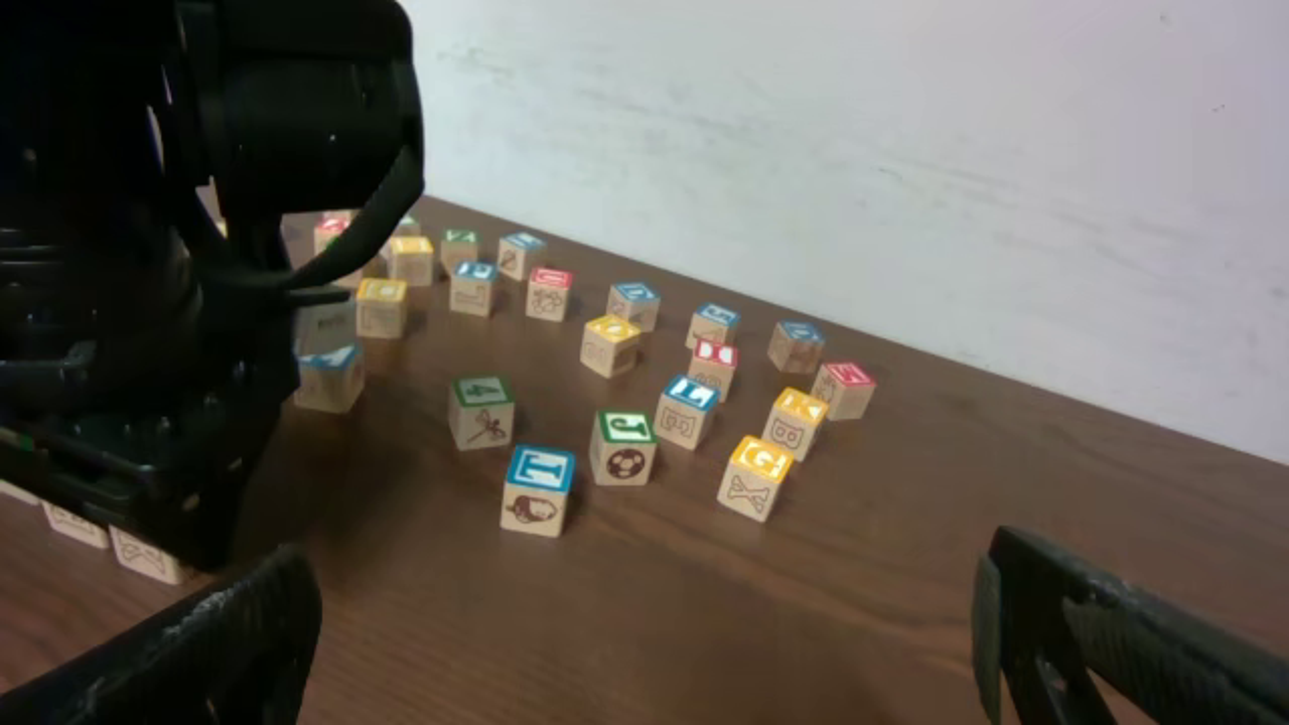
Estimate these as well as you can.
Suppose a gust pushed the blue-edged cube seen at (538, 476) leftward in the camera's view. Would that bring it nearer to the yellow-faced cube seen at (758, 466) side to side?
(1) yes
(2) no
2
If the blue-edged cube seen at (538, 476) and the yellow-faced cube seen at (758, 466) are sorted by x with reverse=False, which ends up last, the blue-edged cube seen at (538, 476) or the yellow-faced cube seen at (758, 466)?
(1) the yellow-faced cube
(2) the blue-edged cube
1
